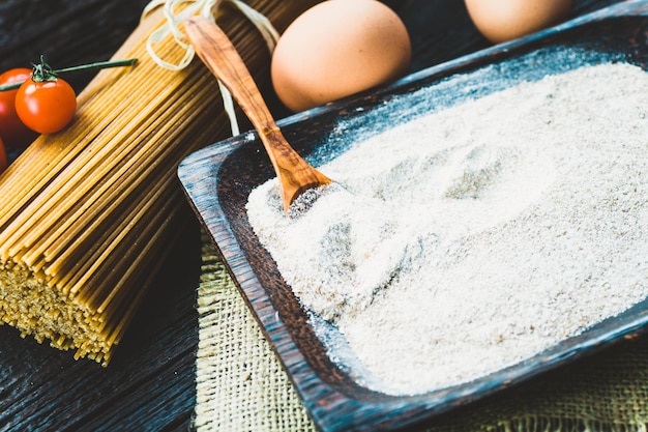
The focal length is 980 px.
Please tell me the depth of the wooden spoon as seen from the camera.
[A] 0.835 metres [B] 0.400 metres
B
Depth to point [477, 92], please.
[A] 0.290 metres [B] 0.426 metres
B
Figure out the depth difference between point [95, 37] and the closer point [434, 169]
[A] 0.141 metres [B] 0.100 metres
A
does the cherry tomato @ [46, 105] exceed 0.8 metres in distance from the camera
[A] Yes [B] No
B
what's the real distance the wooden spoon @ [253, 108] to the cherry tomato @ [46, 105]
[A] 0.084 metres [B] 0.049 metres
A
